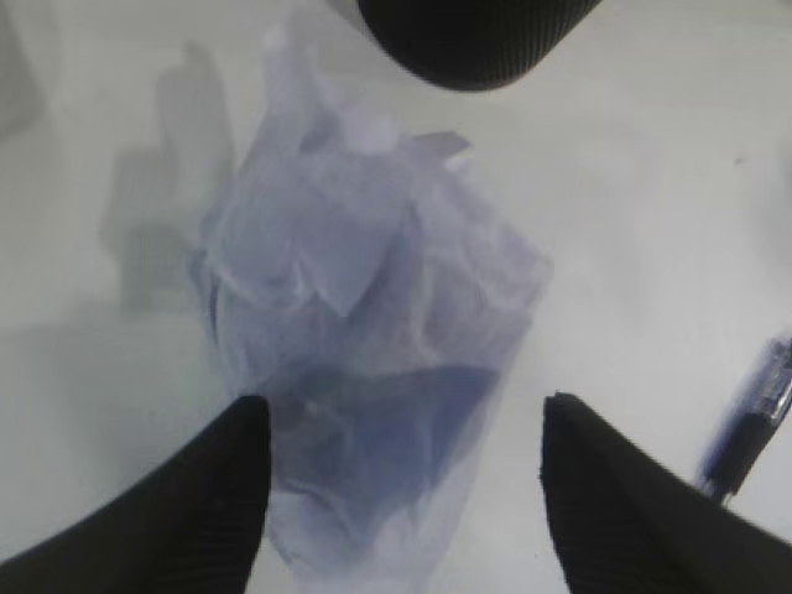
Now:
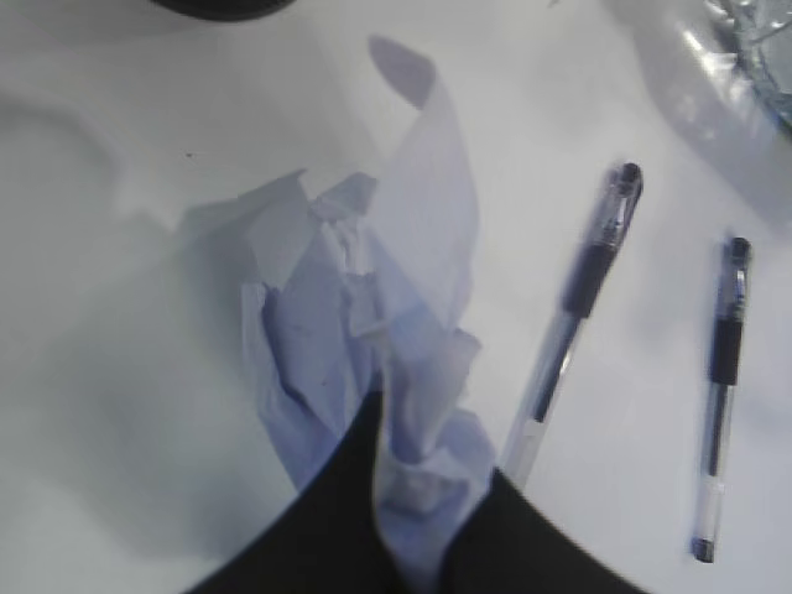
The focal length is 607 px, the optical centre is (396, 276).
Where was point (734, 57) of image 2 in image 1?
out of view
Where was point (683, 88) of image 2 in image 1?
out of view
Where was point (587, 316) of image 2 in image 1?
[734, 489]
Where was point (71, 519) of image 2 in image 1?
hidden
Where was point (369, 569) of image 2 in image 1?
on the gripper
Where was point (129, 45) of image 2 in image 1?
[358, 84]
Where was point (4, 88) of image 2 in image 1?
[246, 85]
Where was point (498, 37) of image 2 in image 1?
[685, 176]
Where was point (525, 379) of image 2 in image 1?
hidden
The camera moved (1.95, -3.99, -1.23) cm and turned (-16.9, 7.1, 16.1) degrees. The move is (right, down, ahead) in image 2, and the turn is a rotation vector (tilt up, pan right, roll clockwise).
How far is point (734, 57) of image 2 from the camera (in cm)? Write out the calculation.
In image 1: out of view, so can't triangulate
Depth ≈ 28.3 cm
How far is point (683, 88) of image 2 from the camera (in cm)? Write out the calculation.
In image 1: out of view, so can't triangulate
Depth ≈ 27.2 cm
